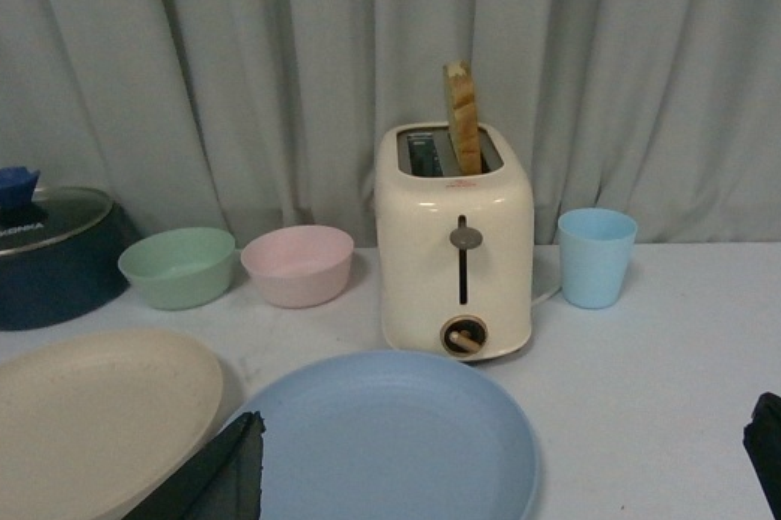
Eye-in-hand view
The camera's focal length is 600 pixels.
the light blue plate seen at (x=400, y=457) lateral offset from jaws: 3cm left.
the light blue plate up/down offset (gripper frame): 26cm down.
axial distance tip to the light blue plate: 23cm.
